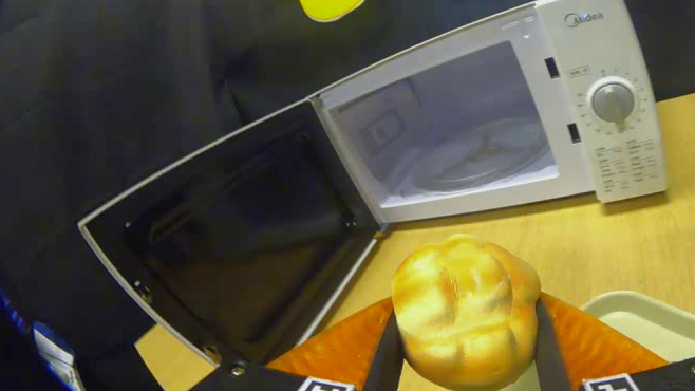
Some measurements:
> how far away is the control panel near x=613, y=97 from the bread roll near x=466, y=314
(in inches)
9.7
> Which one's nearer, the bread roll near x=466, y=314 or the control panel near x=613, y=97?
bread roll
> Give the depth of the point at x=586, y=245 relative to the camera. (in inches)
10.2
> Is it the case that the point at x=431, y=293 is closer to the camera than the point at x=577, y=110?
Yes.
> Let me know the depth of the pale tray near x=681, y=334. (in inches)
5.0
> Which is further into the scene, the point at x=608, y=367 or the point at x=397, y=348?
point at x=397, y=348
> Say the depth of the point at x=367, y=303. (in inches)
15.0
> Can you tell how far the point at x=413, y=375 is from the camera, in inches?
10.1
